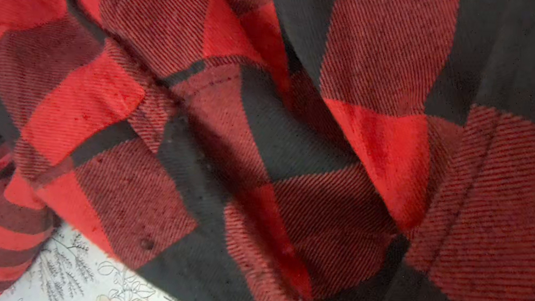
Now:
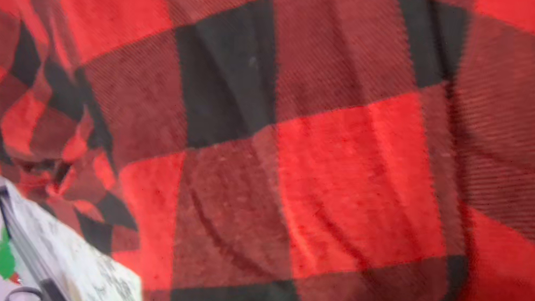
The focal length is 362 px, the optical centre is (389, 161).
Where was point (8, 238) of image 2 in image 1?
out of view
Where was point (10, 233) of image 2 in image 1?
out of view
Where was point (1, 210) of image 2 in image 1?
out of view
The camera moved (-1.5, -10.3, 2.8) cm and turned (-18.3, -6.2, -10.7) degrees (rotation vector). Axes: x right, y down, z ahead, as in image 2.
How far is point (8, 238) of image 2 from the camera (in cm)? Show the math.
In image 1: out of view, so can't triangulate
Estimated depth ~ 59.0 cm
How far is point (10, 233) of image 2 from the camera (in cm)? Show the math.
In image 1: out of view, so can't triangulate
Estimated depth ~ 57.3 cm
